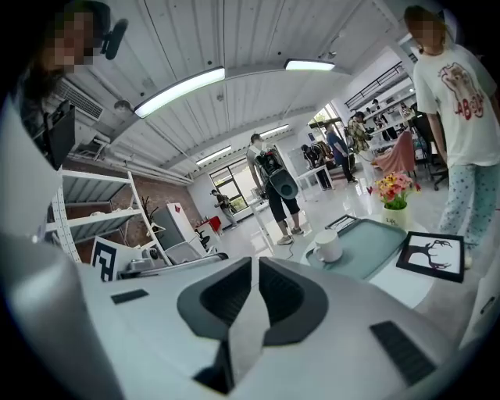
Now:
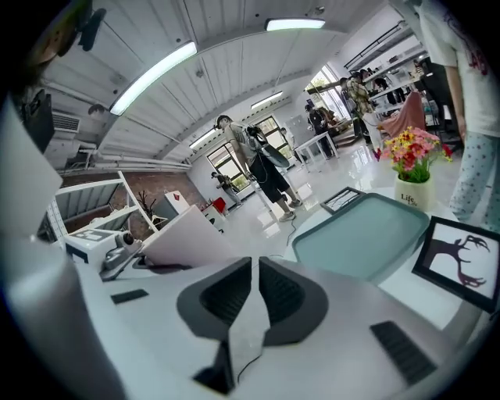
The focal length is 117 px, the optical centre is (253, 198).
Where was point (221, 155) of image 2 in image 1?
[223, 175]
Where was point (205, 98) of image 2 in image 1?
[220, 121]
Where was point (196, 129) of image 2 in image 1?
[205, 147]
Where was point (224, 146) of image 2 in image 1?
[227, 167]
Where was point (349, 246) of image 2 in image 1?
[350, 254]
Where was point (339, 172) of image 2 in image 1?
[335, 202]
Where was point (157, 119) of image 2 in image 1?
[172, 130]
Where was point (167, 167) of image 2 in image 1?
[170, 178]
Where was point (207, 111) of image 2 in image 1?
[219, 133]
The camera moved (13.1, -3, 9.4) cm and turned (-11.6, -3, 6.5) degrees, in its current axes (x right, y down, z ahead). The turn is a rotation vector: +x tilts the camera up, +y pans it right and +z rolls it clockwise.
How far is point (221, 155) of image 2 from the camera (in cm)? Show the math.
Same point in image 1: (223, 175)
Lens distortion: small
With the camera's turn undone = (223, 175) rotated by (11.6, 3, -6.5) degrees = (224, 153)
Parallax in x = 224 - 221 = 3 px, too small to triangulate
Depth ~ 403.7 cm
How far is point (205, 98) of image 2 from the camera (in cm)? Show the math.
Same point in image 1: (220, 121)
Lens distortion: too large to triangulate
Depth ~ 204.4 cm
